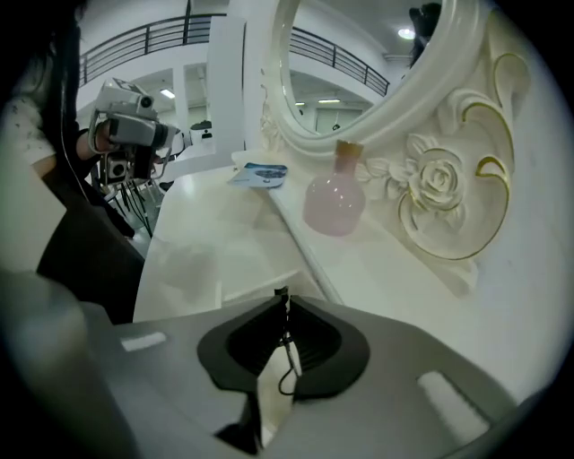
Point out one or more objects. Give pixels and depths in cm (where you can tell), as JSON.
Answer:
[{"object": "thin black pin", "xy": [286, 348]}, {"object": "round pink bottle", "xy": [334, 202], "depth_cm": 14.5}, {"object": "blue-and-white sachet", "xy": [260, 174], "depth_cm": 29.4}]

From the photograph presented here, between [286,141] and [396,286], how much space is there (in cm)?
38.2

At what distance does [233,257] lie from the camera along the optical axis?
239mm

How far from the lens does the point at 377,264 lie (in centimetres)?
13.4

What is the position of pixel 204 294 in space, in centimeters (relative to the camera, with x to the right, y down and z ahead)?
(-13.2, 10.4, 18.2)

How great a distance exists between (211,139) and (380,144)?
244.5cm

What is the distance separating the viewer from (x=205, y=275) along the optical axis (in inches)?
8.15

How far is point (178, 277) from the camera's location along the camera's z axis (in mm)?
197

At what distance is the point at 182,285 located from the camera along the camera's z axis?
0.614 feet

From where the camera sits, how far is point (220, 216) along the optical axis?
33.0cm

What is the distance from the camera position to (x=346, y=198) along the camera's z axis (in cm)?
13.8

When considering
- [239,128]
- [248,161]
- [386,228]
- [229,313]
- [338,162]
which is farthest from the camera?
[239,128]

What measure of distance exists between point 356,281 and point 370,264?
0.099ft

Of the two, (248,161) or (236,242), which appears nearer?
(236,242)

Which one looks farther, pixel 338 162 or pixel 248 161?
pixel 248 161

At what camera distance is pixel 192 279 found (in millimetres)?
199

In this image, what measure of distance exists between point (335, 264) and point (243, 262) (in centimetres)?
16.4

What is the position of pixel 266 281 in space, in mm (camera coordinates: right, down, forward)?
(-34, 85, 209)
